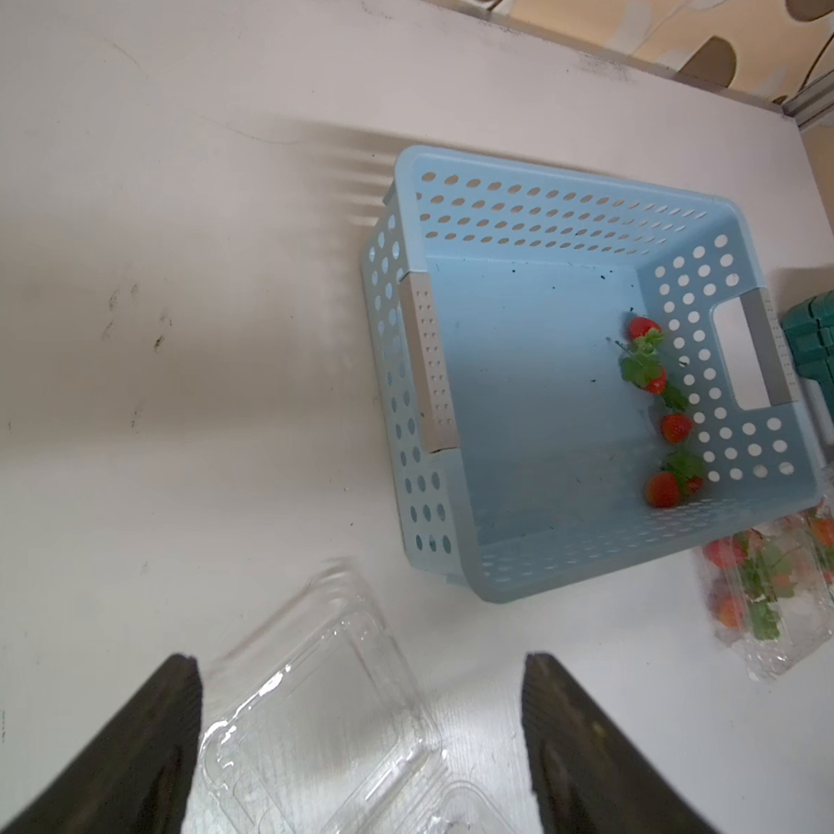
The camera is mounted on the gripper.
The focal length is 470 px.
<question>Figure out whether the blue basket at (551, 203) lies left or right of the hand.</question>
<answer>right</answer>
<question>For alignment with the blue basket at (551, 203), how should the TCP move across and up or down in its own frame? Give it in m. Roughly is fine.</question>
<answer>0.12 m to the right / 0.06 m up</answer>
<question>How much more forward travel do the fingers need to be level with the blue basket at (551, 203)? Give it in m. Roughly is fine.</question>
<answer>0.26 m</answer>
